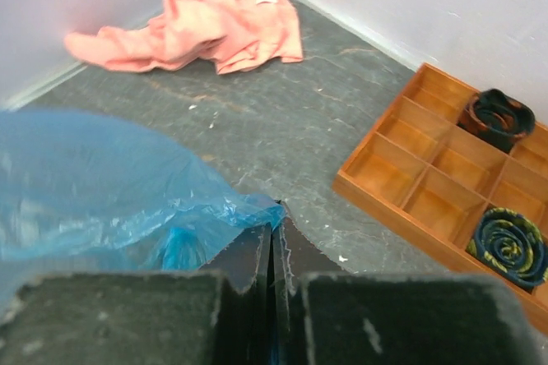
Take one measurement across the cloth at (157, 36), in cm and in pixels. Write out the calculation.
Physical span ≈ 39.5 cm
Edges: (69, 52), (296, 11)
Span in the image = sqrt((296 - 69)^2 + (52 - 11)^2) = 231 px
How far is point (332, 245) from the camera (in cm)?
45.3
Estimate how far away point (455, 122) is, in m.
0.511
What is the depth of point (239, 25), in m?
0.567
